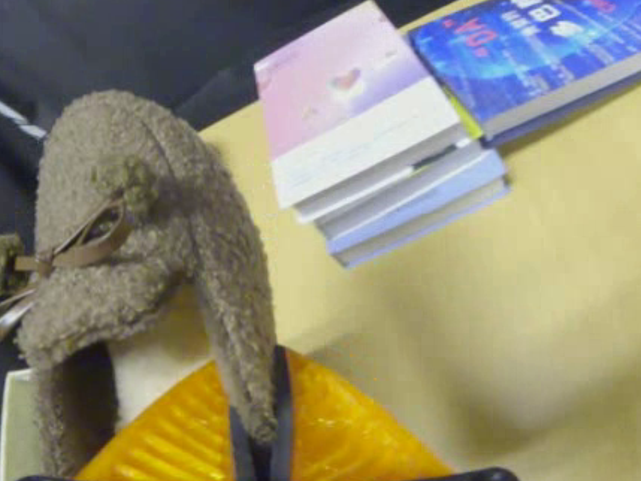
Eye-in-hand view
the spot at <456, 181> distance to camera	40 cm.
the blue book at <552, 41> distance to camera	39 cm.
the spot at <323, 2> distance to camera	69 cm.
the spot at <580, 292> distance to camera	34 cm.
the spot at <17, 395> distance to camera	32 cm.
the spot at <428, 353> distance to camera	38 cm.
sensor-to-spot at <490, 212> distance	41 cm.
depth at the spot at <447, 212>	42 cm.
